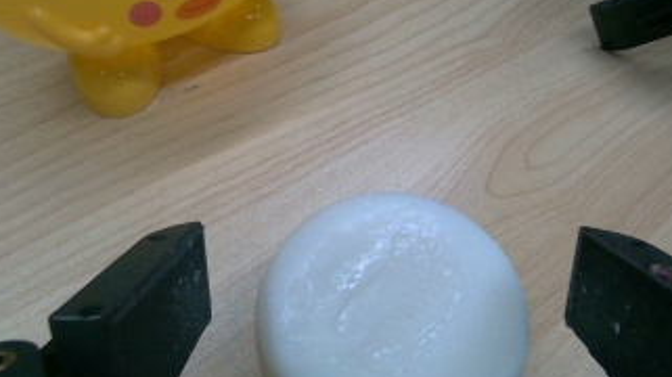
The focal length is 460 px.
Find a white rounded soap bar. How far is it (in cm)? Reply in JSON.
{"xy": [394, 311], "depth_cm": 10.1}
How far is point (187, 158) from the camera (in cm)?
16.5
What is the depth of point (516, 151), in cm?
17.5
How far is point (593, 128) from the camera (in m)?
0.185
